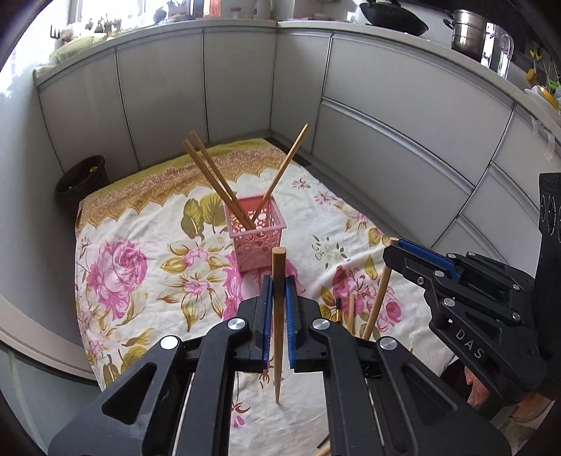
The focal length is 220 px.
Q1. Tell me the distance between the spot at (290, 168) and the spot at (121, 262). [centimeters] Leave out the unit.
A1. 46.4

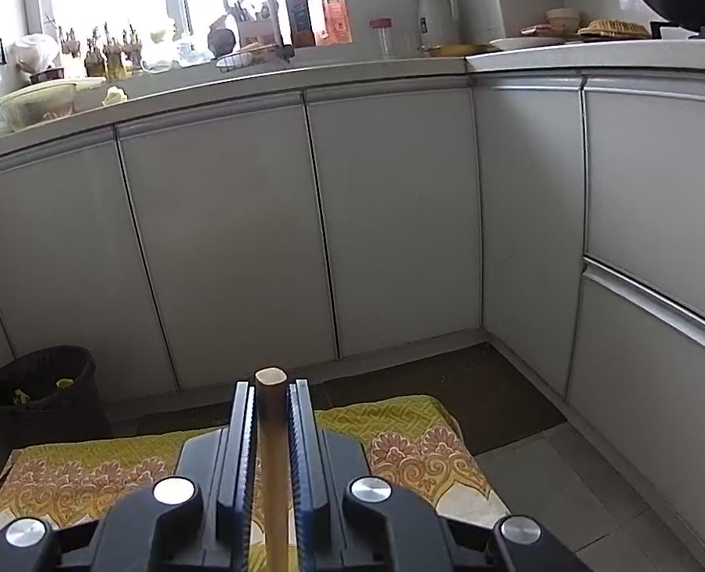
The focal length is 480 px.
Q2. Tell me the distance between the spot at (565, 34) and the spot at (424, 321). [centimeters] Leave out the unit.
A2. 95.7

